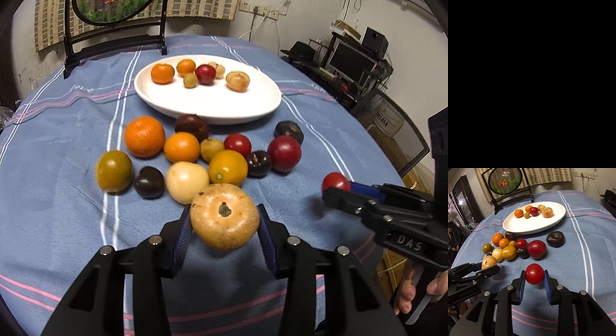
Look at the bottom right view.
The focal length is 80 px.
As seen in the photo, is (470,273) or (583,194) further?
(583,194)

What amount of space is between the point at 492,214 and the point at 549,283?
0.761 meters

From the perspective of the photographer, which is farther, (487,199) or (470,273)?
(487,199)

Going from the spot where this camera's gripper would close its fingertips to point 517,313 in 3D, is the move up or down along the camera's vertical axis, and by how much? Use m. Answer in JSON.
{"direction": "down", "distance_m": 0.075}

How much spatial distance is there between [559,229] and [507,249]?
163 mm

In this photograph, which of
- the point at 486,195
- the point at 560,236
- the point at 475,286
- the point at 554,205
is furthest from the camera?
the point at 486,195

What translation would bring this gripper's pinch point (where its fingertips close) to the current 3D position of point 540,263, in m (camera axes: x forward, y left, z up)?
(0.048, -0.012, 0.012)

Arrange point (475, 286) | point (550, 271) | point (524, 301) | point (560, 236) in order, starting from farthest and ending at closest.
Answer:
point (560, 236) → point (550, 271) → point (524, 301) → point (475, 286)

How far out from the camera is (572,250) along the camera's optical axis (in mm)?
168

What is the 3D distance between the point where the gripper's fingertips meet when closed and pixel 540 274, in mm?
22

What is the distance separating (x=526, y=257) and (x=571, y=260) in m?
0.108

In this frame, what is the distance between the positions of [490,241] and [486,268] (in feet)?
0.620

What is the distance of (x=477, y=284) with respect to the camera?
93 millimetres

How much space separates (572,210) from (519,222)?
23.4cm

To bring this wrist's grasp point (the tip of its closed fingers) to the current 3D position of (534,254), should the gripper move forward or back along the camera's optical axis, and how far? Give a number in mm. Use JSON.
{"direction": "forward", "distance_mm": 37}

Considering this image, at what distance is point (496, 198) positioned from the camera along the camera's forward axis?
3.417 feet

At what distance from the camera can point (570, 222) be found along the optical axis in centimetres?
23.3

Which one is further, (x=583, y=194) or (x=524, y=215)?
(x=583, y=194)

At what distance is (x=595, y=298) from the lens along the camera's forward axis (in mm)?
88

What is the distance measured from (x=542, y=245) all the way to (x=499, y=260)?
0.125 metres

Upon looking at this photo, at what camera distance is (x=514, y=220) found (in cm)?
34.0

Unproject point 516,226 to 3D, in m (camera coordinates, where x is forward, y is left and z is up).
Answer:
(0.307, 0.064, 0.104)

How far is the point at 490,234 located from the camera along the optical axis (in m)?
0.339

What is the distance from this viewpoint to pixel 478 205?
48.90 inches

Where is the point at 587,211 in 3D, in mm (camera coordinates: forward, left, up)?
(237, -228, 169)

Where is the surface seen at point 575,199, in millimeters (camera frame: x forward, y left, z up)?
(342, -256, 317)

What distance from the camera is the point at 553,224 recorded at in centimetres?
20.8
